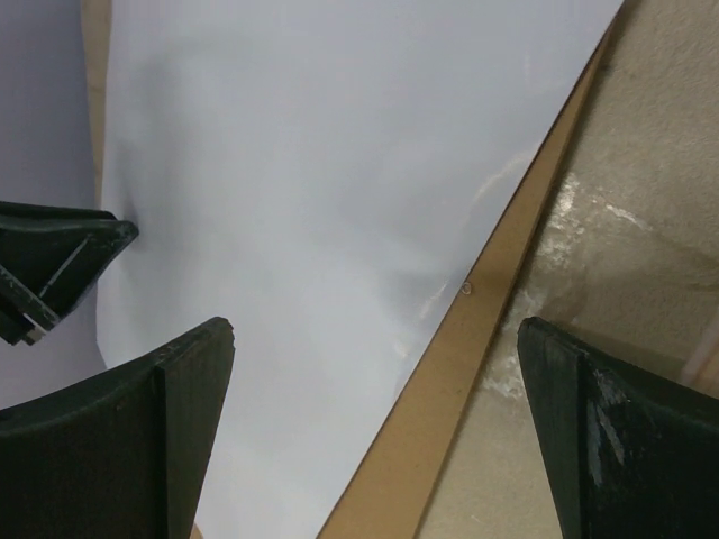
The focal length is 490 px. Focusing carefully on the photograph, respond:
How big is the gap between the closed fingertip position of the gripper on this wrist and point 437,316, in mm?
33

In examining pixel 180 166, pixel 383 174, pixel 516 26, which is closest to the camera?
pixel 516 26

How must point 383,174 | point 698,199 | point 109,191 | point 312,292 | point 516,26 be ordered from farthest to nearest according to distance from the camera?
point 109,191 > point 312,292 > point 383,174 > point 516,26 > point 698,199

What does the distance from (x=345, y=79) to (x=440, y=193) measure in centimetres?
6.2

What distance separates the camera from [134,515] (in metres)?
0.091

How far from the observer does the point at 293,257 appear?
0.743ft

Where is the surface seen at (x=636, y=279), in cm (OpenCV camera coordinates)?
(7.4, 0.3, 12.6)

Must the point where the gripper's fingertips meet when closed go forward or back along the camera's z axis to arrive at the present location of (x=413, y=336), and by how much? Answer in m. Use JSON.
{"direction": "forward", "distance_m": 0.033}

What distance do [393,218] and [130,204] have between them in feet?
0.795

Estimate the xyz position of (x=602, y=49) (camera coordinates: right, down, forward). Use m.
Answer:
(0.063, -0.057, 0.124)

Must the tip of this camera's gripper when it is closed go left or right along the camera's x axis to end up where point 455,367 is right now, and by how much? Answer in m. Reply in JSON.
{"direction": "right", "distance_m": 0.029}

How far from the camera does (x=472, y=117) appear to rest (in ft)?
0.499

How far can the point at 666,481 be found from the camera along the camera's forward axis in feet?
0.234

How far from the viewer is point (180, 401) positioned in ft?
0.364

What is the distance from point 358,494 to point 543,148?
168 mm

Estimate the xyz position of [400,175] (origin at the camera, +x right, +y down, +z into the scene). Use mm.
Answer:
(15, -34, 175)

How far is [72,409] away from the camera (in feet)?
0.266

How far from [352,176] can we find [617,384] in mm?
129

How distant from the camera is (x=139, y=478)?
0.094 m

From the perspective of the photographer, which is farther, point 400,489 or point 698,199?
point 400,489

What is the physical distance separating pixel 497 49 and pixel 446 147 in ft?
0.107

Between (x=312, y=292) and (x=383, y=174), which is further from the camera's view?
(x=312, y=292)

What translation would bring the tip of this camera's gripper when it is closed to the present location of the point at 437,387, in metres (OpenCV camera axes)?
(0.024, 0.026, 0.029)

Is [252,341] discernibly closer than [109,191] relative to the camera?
Yes

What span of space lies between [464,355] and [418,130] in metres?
0.079

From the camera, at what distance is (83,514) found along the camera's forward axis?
7.7 centimetres

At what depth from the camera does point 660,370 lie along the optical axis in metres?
0.126
